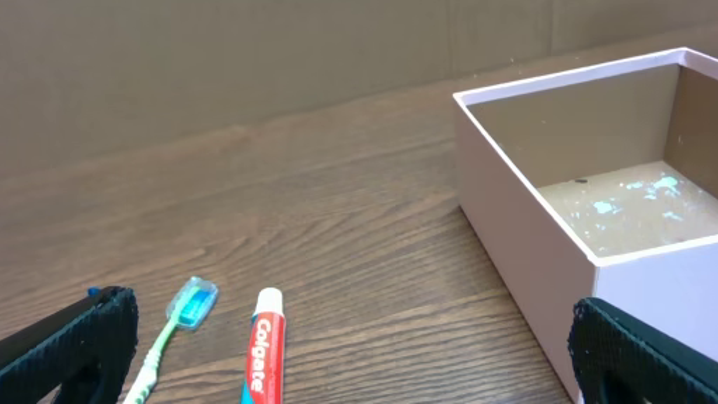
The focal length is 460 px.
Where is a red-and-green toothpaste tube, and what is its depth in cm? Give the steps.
Pixel: (258, 378)
Opposite edges: (249, 345), (284, 347)
Apparent size = √((284 - 249)² + (347 - 345)²) = 35 px
True size ≈ 2.1 cm
Distance from the camera = focal length × true size / apparent size = 460 × 2.1 / 35 = 27.6 cm
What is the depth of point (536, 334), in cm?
26.9
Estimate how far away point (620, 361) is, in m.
0.078
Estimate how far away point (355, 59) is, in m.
0.596
